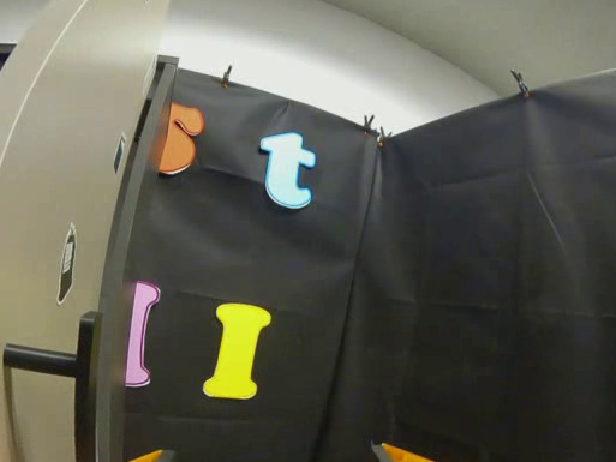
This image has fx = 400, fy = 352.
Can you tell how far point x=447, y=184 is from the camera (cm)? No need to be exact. 45
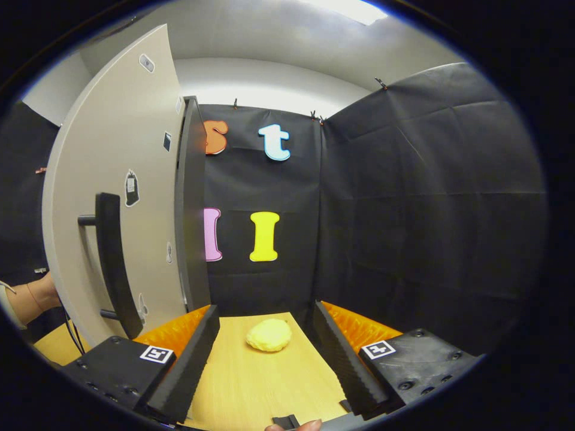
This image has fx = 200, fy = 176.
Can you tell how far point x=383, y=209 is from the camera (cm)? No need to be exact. 33
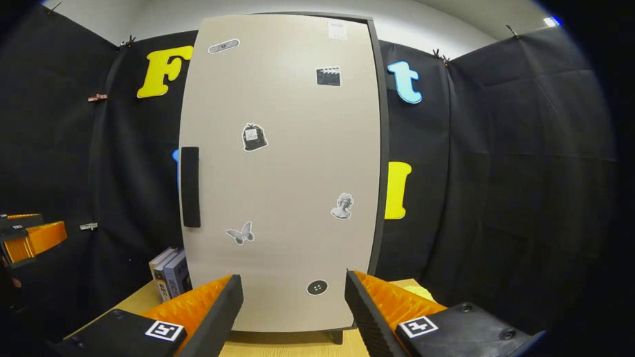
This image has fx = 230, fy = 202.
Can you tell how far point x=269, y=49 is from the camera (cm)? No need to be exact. 15
